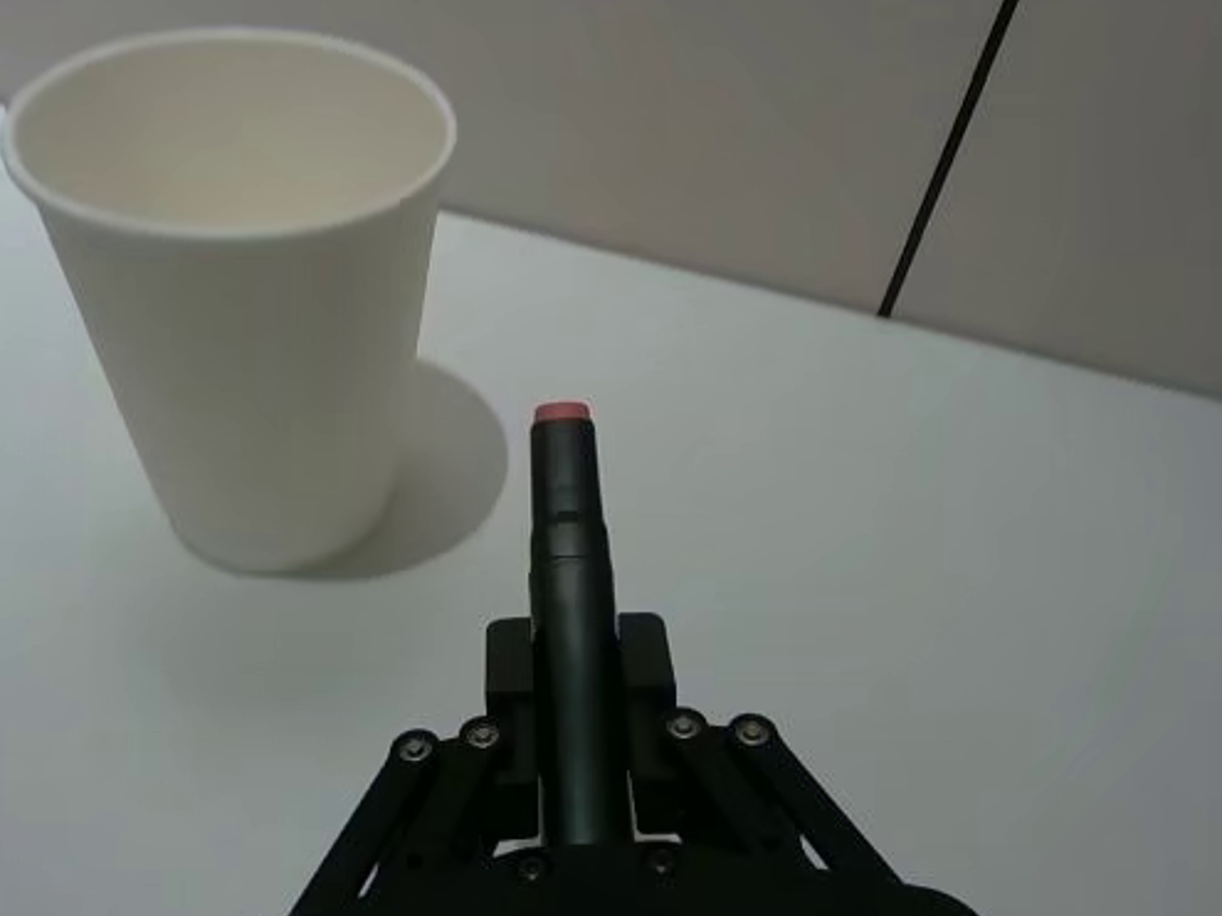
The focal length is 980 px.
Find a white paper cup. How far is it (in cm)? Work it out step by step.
Location: (230, 183)
Edges: (180, 32), (389, 488)
Span in pixels = sqrt((389 - 180)^2 + (488 - 32)^2) = 502 px
Physical span ≈ 12.3 cm
Distance = focal length * physical span / span in pixels = 980 * 12.3 / 502 = 24.0 cm
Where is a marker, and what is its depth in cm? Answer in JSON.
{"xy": [583, 761], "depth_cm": 14.0}
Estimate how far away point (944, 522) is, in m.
0.287
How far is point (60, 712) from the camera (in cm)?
22.5
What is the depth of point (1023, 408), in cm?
32.5
